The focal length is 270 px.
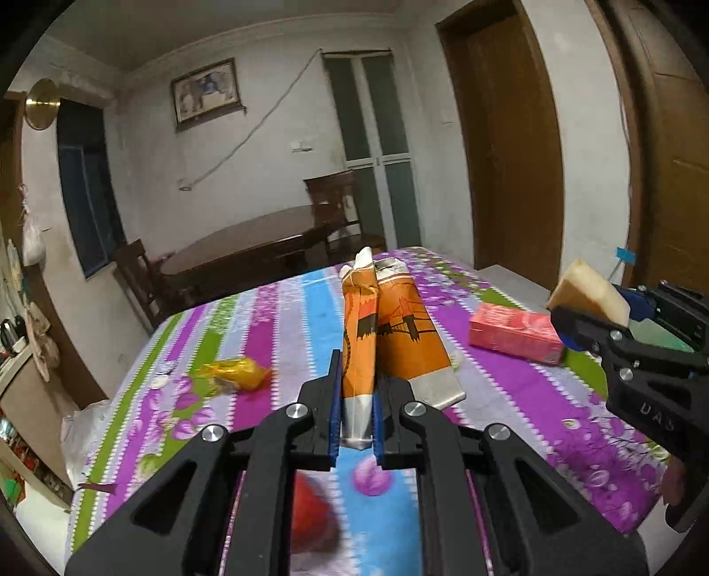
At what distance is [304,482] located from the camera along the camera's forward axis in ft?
0.50

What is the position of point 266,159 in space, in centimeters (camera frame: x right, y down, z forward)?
(-72.0, -107.1, 189.6)

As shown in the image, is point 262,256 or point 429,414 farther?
point 262,256

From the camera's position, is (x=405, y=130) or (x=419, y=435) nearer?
(x=419, y=435)

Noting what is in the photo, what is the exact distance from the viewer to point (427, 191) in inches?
93.31

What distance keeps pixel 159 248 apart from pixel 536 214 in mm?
2983

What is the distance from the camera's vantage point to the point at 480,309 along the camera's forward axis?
33.0 centimetres

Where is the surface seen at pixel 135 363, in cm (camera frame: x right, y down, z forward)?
(-47.3, 15.0, 42.2)

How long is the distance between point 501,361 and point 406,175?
2.37 metres

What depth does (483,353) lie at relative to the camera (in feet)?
1.00

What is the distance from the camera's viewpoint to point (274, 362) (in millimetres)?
376

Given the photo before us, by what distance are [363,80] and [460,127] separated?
3.222ft

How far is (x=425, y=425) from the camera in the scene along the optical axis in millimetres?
66

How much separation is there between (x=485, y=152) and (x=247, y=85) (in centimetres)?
196.4

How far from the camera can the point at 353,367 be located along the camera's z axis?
0.311ft

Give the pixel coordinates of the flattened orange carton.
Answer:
[381,337]

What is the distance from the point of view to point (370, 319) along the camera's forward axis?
3.99 inches

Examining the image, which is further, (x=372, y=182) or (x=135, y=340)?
(x=372, y=182)
